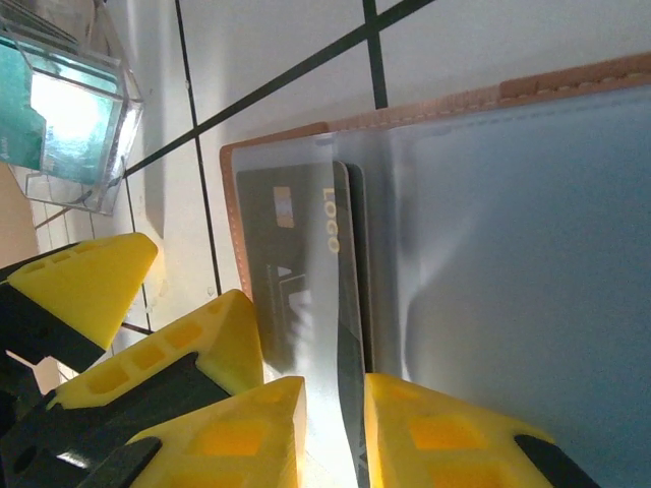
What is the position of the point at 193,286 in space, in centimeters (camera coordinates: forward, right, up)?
(19.5, -6.4, -1.8)

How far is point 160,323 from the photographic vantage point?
0.237 m

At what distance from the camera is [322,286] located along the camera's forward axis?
106 mm

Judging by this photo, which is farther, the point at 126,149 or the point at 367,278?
the point at 126,149

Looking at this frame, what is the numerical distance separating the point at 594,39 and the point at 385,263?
0.057m

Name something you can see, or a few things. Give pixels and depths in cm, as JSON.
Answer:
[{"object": "dark card", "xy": [295, 265], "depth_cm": 11.4}]

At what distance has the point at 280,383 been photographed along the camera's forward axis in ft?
0.277

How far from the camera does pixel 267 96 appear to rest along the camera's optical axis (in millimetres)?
133

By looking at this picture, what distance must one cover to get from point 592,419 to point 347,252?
0.057 m

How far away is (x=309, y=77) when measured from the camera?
117 millimetres

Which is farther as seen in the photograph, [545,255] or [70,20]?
[70,20]

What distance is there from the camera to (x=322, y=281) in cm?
10.5

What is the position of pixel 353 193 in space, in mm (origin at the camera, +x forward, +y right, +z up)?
(93, 7, 13)

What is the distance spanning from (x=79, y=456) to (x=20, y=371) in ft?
0.329

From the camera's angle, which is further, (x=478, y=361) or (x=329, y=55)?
(x=329, y=55)

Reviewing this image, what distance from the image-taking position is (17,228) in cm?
58.4

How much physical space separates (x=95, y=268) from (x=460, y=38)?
0.191m

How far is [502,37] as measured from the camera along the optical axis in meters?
0.077
